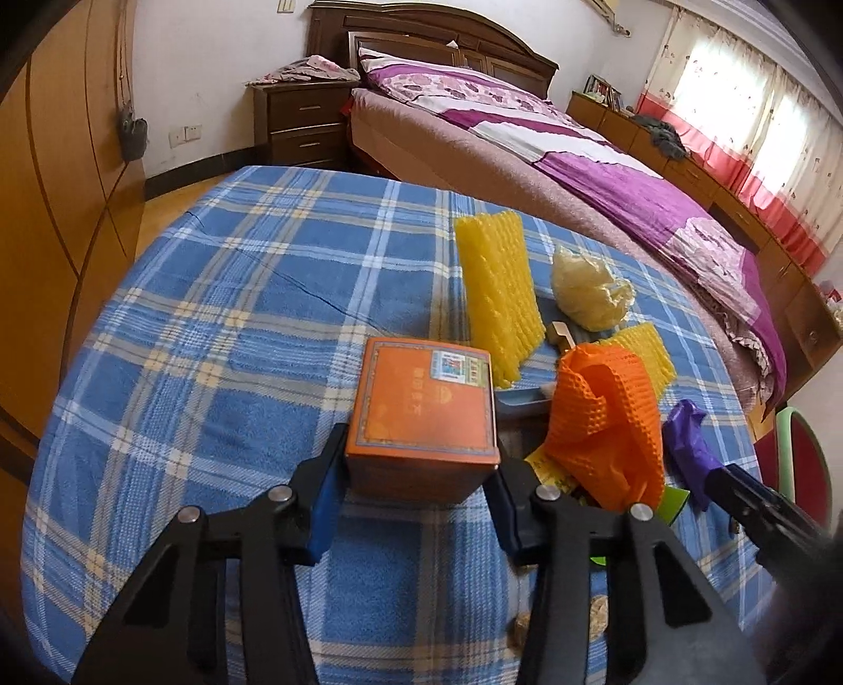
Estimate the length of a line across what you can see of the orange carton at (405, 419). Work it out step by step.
Actual span ≈ 4.3 cm
Endpoints: (352, 414), (495, 428)
Span in pixels = √((495 − 352)² + (428 − 414)²) = 144 px
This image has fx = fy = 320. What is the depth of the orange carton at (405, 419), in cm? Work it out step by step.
Depth = focal length × actual span / span in pixels = 320 × 4.3 / 144 = 9.6 cm
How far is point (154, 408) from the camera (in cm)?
11.9
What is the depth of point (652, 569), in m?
0.043
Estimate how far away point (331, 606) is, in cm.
9.1
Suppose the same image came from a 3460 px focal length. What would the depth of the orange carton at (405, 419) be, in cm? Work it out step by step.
Depth = focal length × actual span / span in pixels = 3460 × 4.3 / 144 = 103.3 cm
